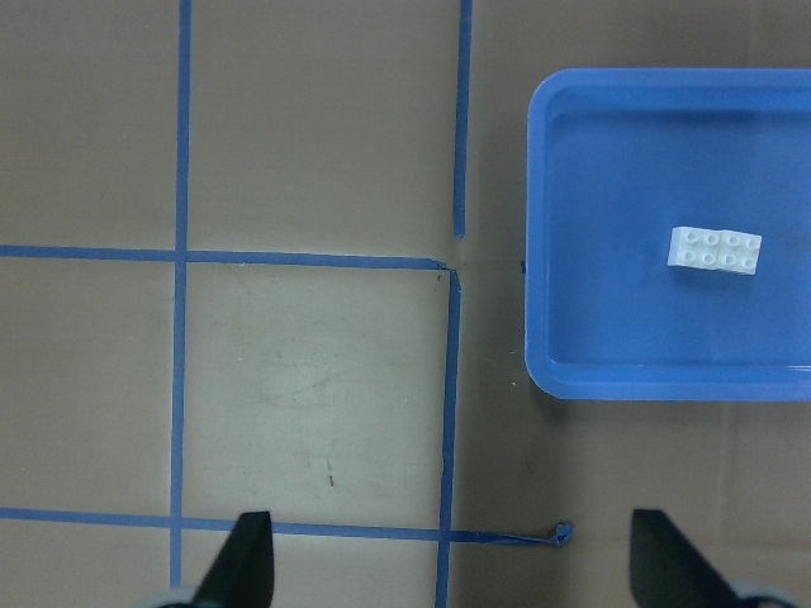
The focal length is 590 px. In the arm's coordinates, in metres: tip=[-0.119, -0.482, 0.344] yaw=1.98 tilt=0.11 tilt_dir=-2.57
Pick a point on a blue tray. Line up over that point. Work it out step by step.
Blue tray: pixel (640, 152)
Spot straight below the gripper: (433, 368)
Offset right in the image ~ 0.179 m
Offset up in the image ~ 0.181 m
Image right, in the arm's axes = (cos(yaw), sin(yaw)) = (cos(1.98), sin(1.98)) = (-0.398, 0.917)
Image up, in the arm's axes = (-sin(yaw), cos(yaw)) = (-0.917, -0.398)
Move = offset right * image right + offset up * image up = 0.179 * (-0.398, 0.917) + 0.181 * (-0.917, -0.398) = (-0.237, 0.092) m
Target = tip + move = (-0.119, -0.482) + (-0.237, 0.092) = (-0.356, -0.390) m
Length of the move = sqrt((-0.237)**2 + 0.092**2) = 0.254 m
Already lined up (within 0.02 m)? 0.254 >= 0.02, so no
